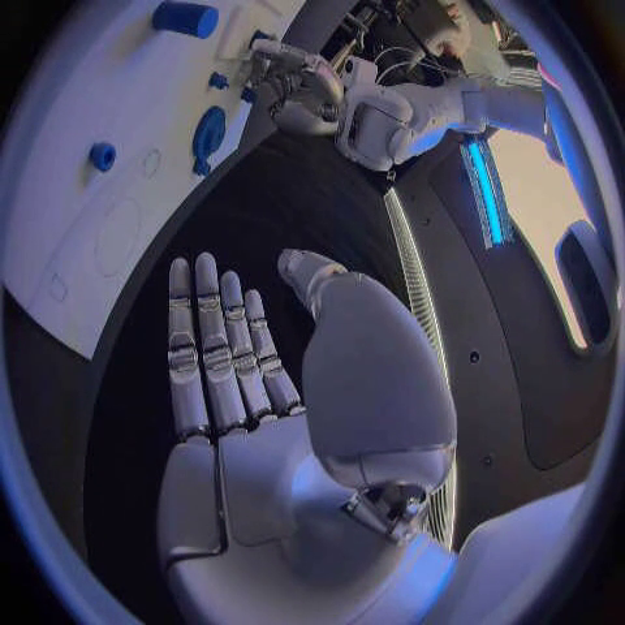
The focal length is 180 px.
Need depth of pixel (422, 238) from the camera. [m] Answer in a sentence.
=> Measured from the camera, pixel (422, 238) is 2.06 m away.
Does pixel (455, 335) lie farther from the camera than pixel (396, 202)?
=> no
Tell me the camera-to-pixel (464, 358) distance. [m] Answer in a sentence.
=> Relative to the camera, pixel (464, 358) sits at a depth of 1.22 m.
